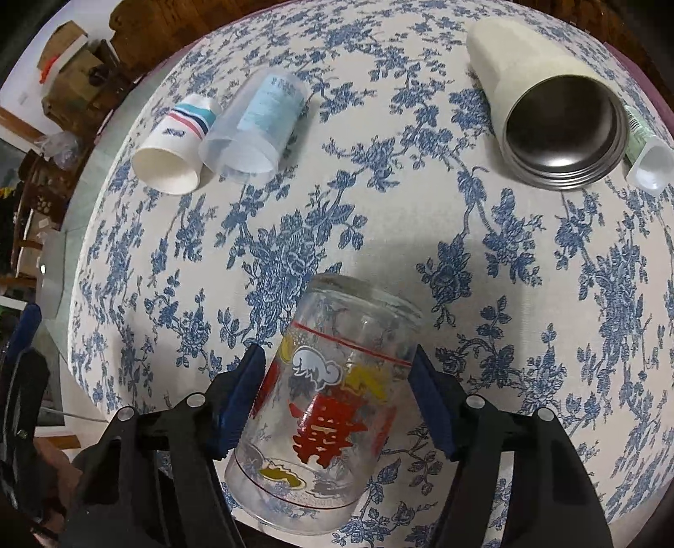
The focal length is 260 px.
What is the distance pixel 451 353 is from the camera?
12.3 cm

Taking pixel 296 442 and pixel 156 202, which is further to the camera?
pixel 156 202

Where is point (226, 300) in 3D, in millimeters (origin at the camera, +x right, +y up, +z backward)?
(-74, -11, -165)

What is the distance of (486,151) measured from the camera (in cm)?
13.7

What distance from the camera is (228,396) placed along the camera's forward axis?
76mm

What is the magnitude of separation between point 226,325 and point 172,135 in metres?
0.16

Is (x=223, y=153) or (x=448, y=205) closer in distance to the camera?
(x=448, y=205)

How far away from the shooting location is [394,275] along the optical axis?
0.14m

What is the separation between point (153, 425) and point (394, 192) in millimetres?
166

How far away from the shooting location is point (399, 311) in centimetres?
9.3

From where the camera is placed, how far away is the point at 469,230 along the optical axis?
132 millimetres

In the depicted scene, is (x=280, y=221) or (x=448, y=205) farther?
(x=280, y=221)

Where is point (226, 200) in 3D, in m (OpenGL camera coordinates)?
(-0.087, 0.066, -0.185)

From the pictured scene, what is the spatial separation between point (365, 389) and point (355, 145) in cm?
15.5

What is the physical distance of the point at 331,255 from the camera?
15.2cm

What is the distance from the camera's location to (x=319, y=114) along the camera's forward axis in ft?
0.59

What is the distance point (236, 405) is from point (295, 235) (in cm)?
11.0
